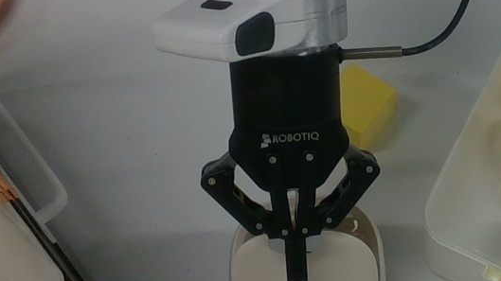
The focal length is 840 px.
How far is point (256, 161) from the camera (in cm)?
58.4
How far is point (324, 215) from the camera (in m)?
0.61
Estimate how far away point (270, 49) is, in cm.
54.5
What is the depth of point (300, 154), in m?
0.59
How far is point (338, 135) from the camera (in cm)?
58.9
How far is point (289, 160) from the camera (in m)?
0.59
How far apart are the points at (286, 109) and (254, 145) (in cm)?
4.6
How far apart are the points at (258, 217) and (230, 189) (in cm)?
2.8
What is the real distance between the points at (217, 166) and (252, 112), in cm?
5.7
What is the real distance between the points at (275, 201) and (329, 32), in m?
0.13
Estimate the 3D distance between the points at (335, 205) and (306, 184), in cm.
2.9
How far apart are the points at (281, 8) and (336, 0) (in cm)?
4.4
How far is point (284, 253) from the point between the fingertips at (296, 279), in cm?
2.8
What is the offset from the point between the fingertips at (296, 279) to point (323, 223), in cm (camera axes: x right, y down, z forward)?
2.1, -4.4, -2.3
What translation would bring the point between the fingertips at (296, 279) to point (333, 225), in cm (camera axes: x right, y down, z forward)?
2.9, -4.2, -2.1
